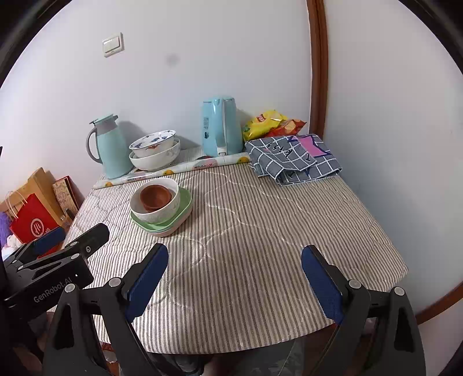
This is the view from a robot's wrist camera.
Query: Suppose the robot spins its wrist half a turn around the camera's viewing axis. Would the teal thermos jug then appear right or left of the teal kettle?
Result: right
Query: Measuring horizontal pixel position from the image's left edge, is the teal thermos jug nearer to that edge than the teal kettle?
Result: yes
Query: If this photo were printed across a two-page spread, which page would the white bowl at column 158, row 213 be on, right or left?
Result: left
